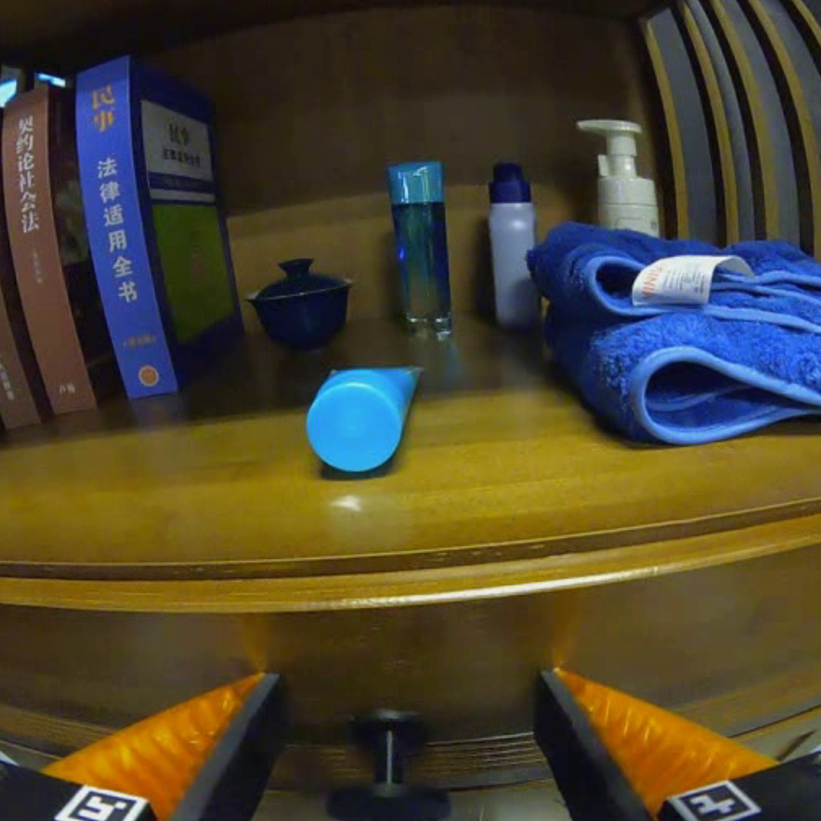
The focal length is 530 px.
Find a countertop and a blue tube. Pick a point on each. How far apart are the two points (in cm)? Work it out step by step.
Countertop: pixel (496, 495), depth ≈ 16.2 cm
Blue tube: pixel (358, 418), depth ≈ 17.6 cm
Difference in the image plane ≈ 5.2 cm
Depth difference = 17.6 − 16.2 = 1.4 cm
Total distance = √(difference in the image plane² + depth difference²) = √(5.2² + 1.4²) = 5.4 cm
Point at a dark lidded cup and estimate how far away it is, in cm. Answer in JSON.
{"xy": [299, 301], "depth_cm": 37.1}
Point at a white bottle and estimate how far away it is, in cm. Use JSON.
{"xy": [511, 243], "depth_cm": 36.1}
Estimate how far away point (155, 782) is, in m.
0.082
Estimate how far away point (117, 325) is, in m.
0.309
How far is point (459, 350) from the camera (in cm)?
33.9
